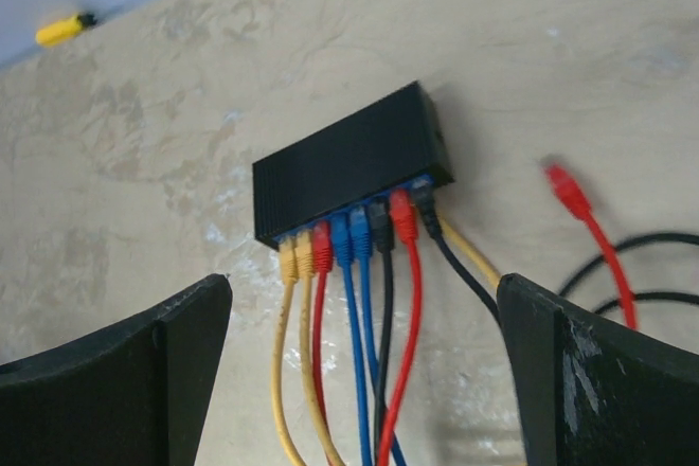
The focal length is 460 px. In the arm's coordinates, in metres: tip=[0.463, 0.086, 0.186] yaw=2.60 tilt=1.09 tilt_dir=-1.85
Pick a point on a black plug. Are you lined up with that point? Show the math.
Black plug: pixel (377, 209)
Going straight down, the gripper lands at: (478, 325)
Gap right in the image: about -0.050 m
Gap up in the image: about 0.071 m
Image right, in the arm's axes = (cos(yaw), sin(yaw)) = (cos(2.60), sin(2.60)) = (-0.857, 0.516)
Image up, in the arm's axes = (-sin(yaw), cos(yaw)) = (-0.516, -0.857)
Move = gap right * image right + gap up * image up = -0.050 * (-0.857, 0.516) + 0.071 * (-0.516, -0.857) = (0.006, -0.087) m
Target = tip + move = (0.463, 0.086) + (0.006, -0.087) = (0.469, -0.001) m
Distance to move = sqrt(0.006^2 + (-0.087)^2) = 0.087 m
Lined up (within 0.02 m)? 0.087 >= 0.02, so no
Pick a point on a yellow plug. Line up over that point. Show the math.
Yellow plug: pixel (286, 246)
Going straight down, the gripper lands at: (478, 325)
Gap right in the image: about -0.119 m
Gap up in the image: about 0.054 m
Image right, in the arm's axes = (cos(yaw), sin(yaw)) = (cos(2.60), sin(2.60)) = (-0.857, 0.516)
Image up, in the arm's axes = (-sin(yaw), cos(yaw)) = (-0.516, -0.857)
Move = gap right * image right + gap up * image up = -0.119 * (-0.857, 0.516) + 0.054 * (-0.516, -0.857) = (0.074, -0.108) m
Target = tip + move = (0.463, 0.086) + (0.074, -0.108) = (0.537, -0.022) m
Distance to move = sqrt(0.074^2 + (-0.108)^2) = 0.131 m
Already lined up (within 0.02 m)? 0.131 >= 0.02, so no
